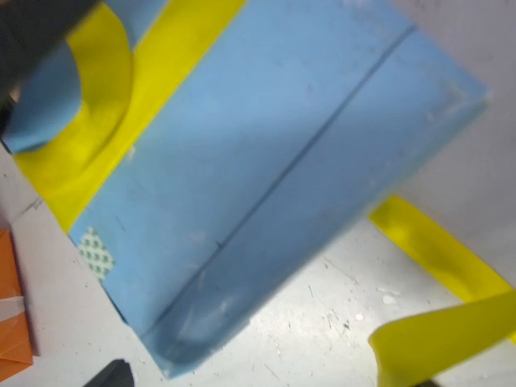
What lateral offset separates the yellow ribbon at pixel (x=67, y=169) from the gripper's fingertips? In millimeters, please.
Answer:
left by 76 millimeters
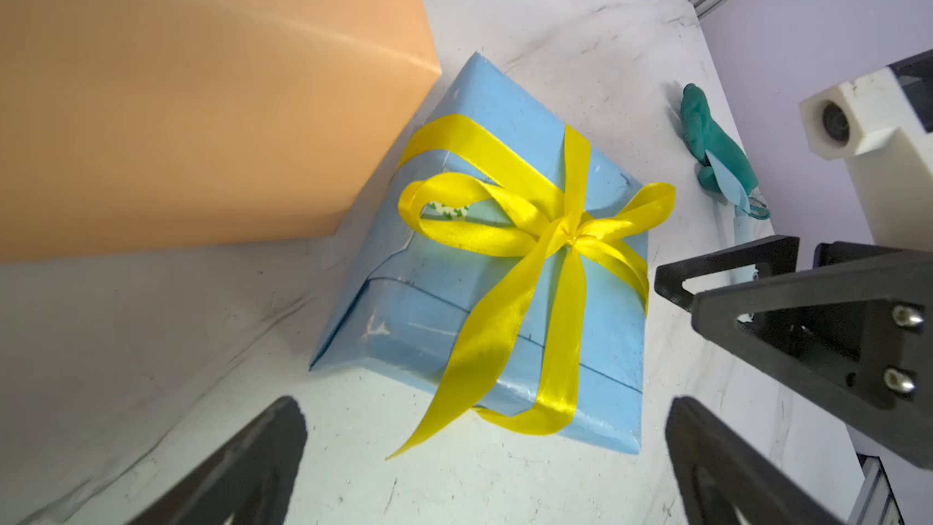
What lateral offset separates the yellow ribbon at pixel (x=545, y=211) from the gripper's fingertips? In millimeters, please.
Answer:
right by 25 millimeters
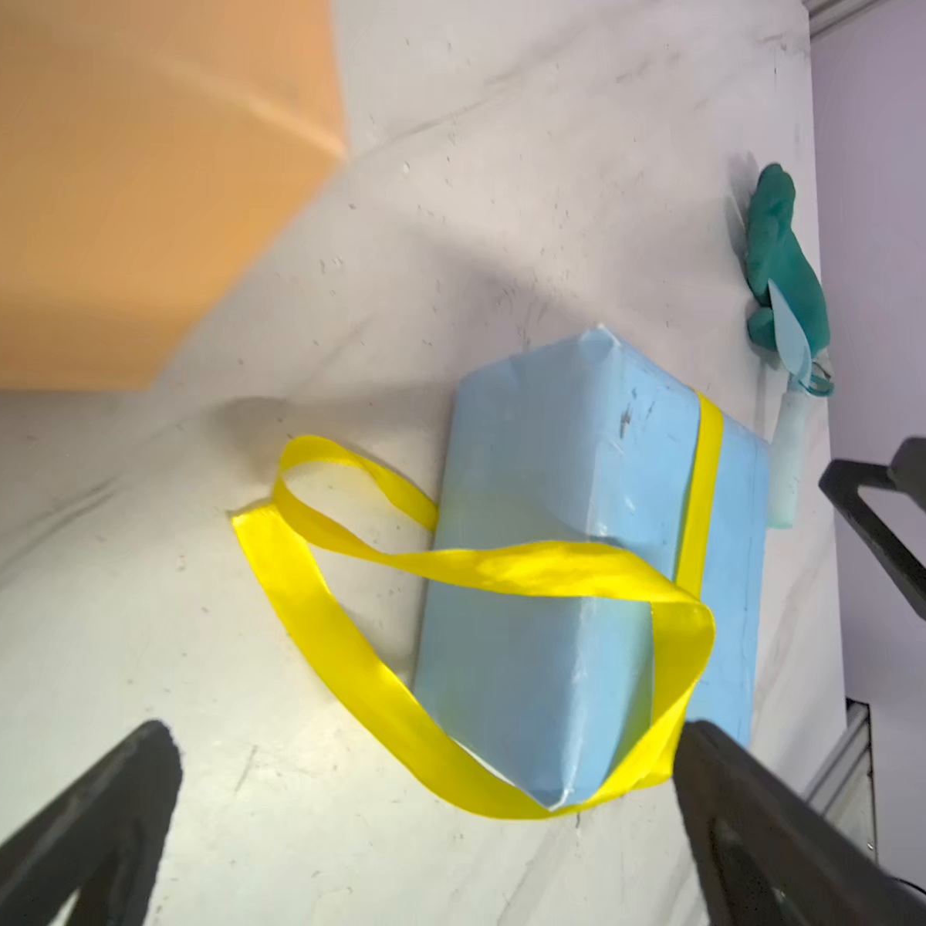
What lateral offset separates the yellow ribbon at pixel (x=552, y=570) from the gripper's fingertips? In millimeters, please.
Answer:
right by 34 millimeters
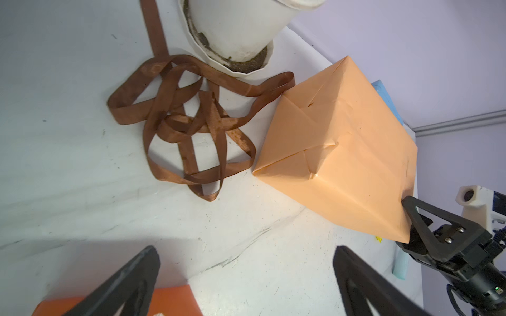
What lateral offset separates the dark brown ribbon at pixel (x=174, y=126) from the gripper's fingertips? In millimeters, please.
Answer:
left by 99 millimeters
